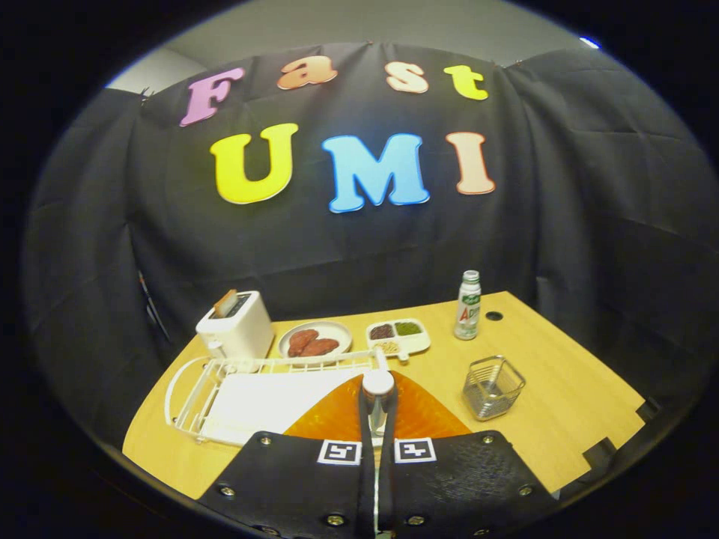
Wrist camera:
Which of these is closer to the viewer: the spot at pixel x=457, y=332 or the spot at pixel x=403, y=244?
Of the spot at pixel x=457, y=332 and the spot at pixel x=403, y=244, the one in front from the camera's view is the spot at pixel x=457, y=332.
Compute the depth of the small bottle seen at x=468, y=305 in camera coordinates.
The small bottle seen at x=468, y=305 has a depth from the camera of 0.54 meters.
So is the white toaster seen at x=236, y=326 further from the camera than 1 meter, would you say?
No.
